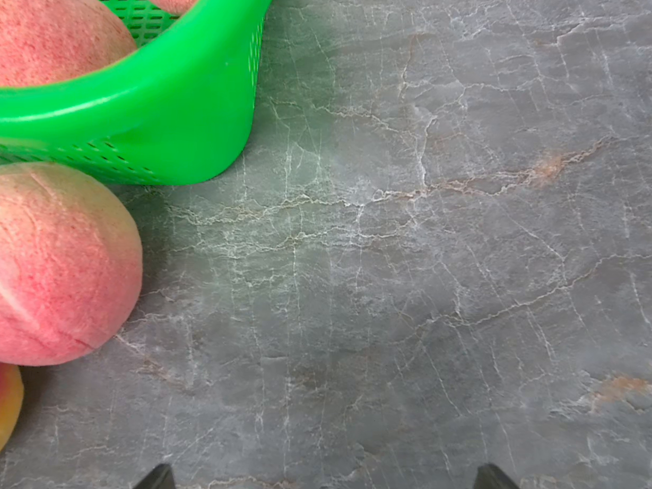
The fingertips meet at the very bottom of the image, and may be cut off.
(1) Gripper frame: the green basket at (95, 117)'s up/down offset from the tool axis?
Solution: up: 3.2 inches
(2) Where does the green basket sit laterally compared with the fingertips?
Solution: left: 2.3 inches
